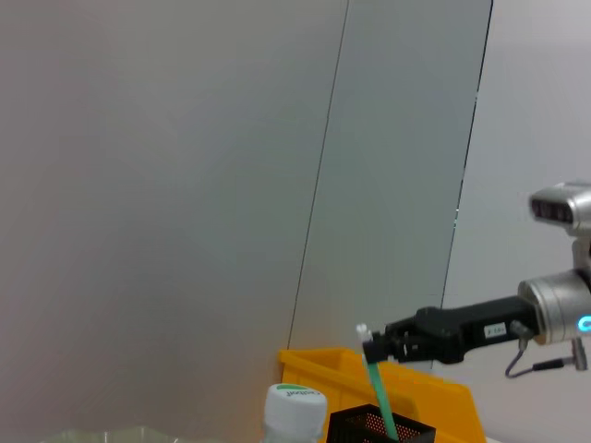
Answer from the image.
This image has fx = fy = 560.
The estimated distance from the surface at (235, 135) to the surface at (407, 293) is 18.1 inches.
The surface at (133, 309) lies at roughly 20.9 inches from the camera.
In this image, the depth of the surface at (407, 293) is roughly 36.2 inches.
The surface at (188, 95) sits 21.5 inches from the camera.
